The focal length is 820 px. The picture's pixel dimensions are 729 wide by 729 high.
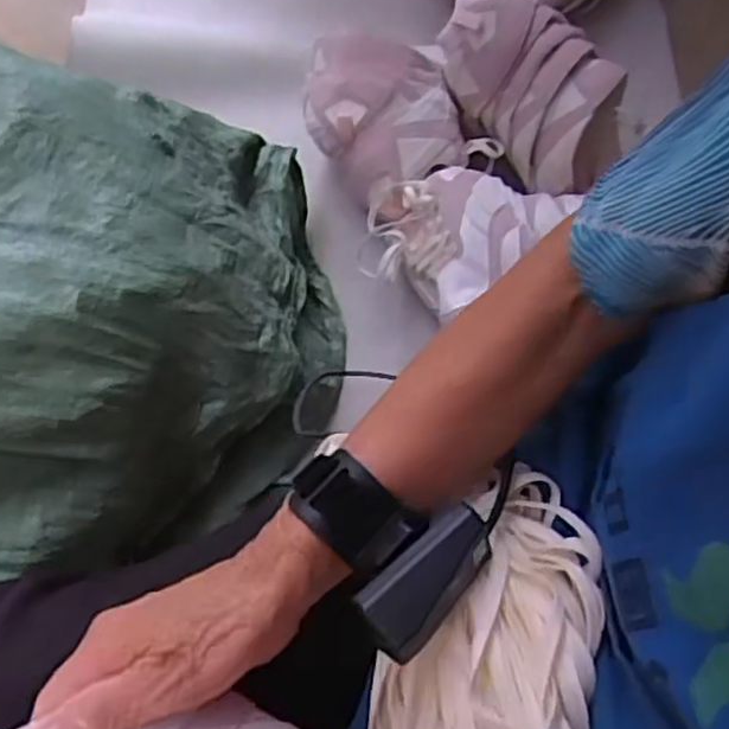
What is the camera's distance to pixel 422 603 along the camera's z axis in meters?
0.37

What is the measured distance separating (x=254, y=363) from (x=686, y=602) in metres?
0.48

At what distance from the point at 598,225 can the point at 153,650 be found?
267mm

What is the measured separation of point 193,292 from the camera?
2.263 ft

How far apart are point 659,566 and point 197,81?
1.00 m

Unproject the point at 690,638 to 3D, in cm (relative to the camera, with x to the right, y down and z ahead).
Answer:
(12.7, 10.7, 31.9)

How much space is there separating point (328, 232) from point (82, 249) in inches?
17.92

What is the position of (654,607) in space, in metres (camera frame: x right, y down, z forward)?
(0.119, 0.099, 0.335)

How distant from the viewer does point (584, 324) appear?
0.40m

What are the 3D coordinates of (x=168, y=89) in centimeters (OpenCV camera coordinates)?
(-27.1, -38.2, 113.4)

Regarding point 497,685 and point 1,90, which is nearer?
point 497,685

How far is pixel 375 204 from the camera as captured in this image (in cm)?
89.2

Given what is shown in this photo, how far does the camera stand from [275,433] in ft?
2.75

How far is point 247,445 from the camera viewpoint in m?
0.82

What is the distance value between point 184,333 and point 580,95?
49.4cm

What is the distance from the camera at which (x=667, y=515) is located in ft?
1.08

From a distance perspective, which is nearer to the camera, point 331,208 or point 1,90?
point 1,90

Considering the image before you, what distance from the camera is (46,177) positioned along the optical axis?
25.75 inches

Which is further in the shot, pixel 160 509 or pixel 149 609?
pixel 160 509

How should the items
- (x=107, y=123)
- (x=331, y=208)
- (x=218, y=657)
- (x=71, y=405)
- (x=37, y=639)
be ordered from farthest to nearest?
1. (x=331, y=208)
2. (x=107, y=123)
3. (x=71, y=405)
4. (x=37, y=639)
5. (x=218, y=657)

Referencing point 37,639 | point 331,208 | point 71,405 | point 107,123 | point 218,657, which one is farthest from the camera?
point 331,208

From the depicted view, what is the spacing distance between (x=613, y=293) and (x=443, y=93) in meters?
0.59

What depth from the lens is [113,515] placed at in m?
0.68
